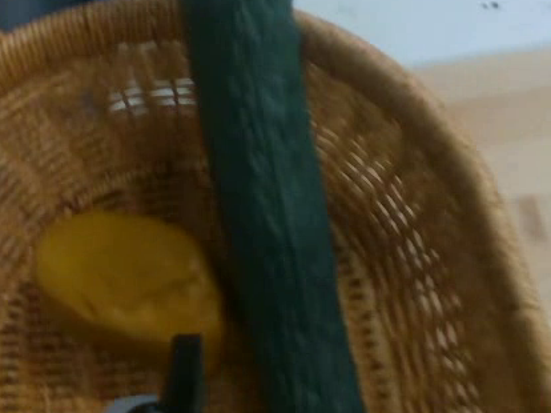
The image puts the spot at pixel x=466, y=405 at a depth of 30.0 cm.
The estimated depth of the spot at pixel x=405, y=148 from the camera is 31.2 cm.
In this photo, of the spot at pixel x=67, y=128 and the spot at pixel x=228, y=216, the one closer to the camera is the spot at pixel x=228, y=216.
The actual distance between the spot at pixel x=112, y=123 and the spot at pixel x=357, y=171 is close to 11.0 cm.
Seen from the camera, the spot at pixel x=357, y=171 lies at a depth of 33.5 cm.
